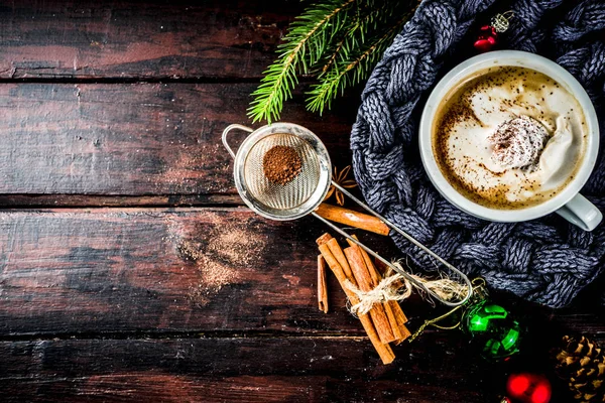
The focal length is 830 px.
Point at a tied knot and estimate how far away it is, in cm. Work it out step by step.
Location: (404, 289)
Endpoints: (355, 294), (465, 284)
Size in pixels = √((465 − 355)² + (294 − 284)²) = 110 px
True size ≈ 6.8 cm
Distance = focal length × true size / size in pixels = 830 × 6.8 / 110 = 51.3 cm
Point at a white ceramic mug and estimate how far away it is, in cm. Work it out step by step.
Location: (555, 204)
Endpoints: (448, 73), (595, 226)
Size in pixels = √((595 − 448)² + (226 − 73)²) = 212 px
True size ≈ 12.3 cm
Distance = focal length × true size / size in pixels = 830 × 12.3 / 212 = 48.2 cm
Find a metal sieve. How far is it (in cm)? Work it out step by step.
Location: (305, 186)
Endpoints: (224, 132), (468, 297)
Size in pixels = √((468 − 224)² + (297 − 132)²) = 295 px
True size ≈ 18.3 cm
Distance = focal length × true size / size in pixels = 830 × 18.3 / 295 = 51.5 cm
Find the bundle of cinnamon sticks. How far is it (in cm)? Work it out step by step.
Location: (364, 280)
Endpoints: (323, 235), (394, 358)
Size in pixels = √((394 − 323)² + (358 − 235)²) = 142 px
True size ≈ 8.9 cm
Distance = focal length × true size / size in pixels = 830 × 8.9 / 142 = 52.0 cm
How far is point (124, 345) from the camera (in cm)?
53.2
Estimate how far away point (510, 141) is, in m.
0.478
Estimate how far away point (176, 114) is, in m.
0.530
